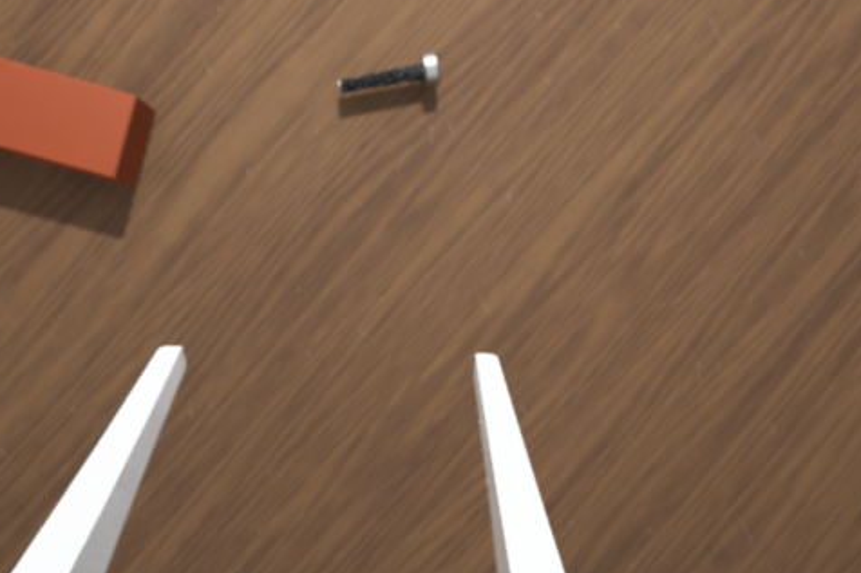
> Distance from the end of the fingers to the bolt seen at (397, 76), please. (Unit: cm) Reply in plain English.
That's about 18.5 centimeters.
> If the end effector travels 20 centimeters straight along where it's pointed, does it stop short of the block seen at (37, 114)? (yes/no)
No
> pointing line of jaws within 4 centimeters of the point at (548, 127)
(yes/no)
No
